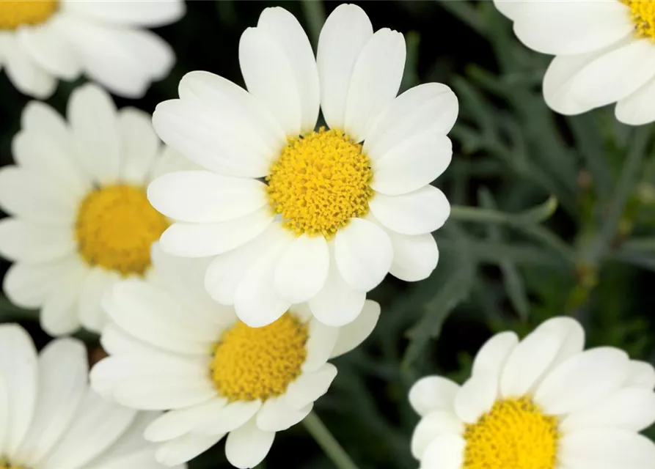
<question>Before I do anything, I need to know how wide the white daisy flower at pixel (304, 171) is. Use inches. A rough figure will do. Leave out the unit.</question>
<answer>2</answer>
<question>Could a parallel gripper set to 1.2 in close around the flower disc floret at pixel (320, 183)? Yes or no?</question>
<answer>Yes.</answer>
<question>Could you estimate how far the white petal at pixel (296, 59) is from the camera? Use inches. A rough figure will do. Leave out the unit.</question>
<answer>7</answer>
